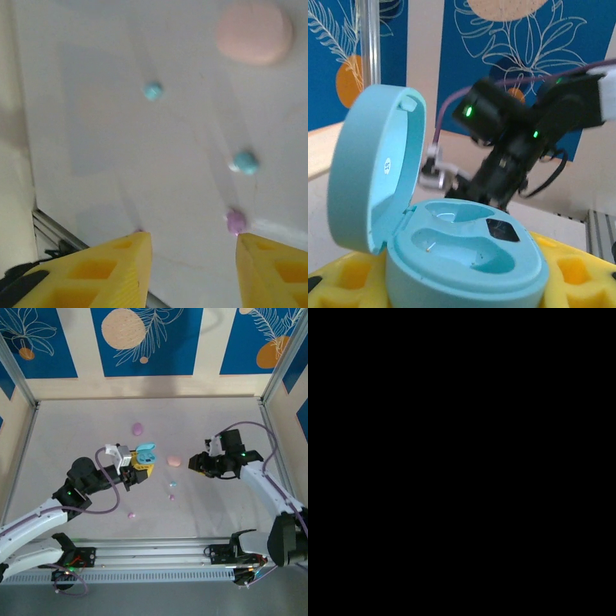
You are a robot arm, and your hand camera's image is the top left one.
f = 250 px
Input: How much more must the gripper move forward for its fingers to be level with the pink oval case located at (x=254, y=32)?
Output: Estimated 132 millimeters.
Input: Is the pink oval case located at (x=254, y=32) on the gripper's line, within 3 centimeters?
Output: No.
